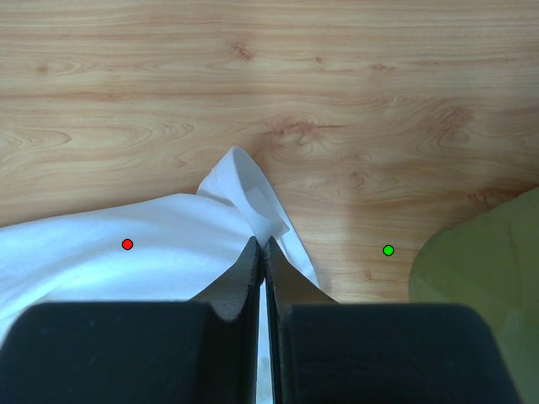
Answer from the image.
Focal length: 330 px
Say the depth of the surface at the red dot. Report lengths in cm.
roughly 23.7 cm
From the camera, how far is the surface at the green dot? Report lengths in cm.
roughly 25.4 cm
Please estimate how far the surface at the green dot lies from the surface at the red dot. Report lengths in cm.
roughly 19.7 cm
